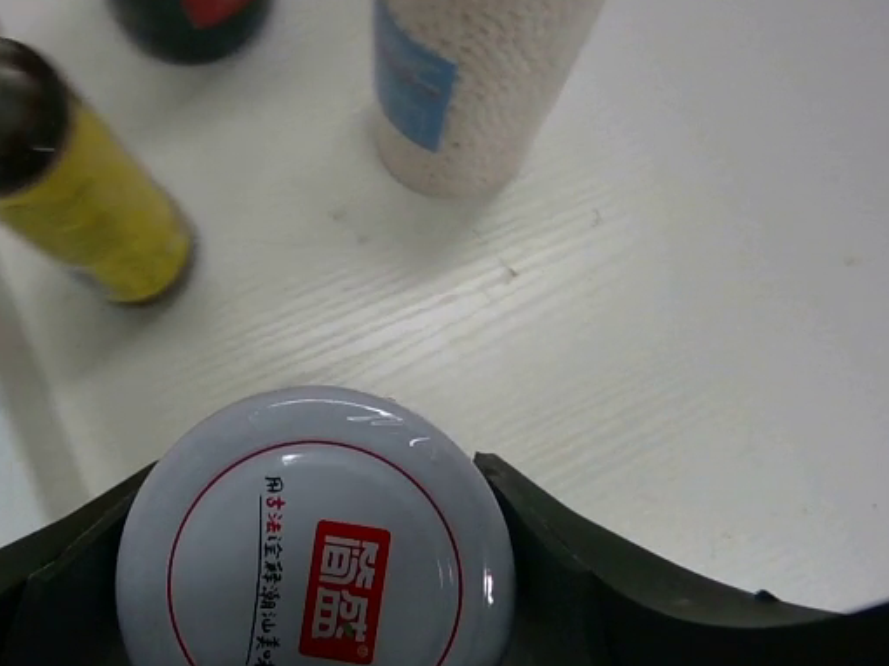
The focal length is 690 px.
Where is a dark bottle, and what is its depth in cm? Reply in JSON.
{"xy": [190, 11], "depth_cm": 22.7}
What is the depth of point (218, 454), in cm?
9.9
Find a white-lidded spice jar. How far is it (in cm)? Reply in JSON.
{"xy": [480, 39], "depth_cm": 15.4}
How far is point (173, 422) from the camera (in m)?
0.245
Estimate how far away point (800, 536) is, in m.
0.234
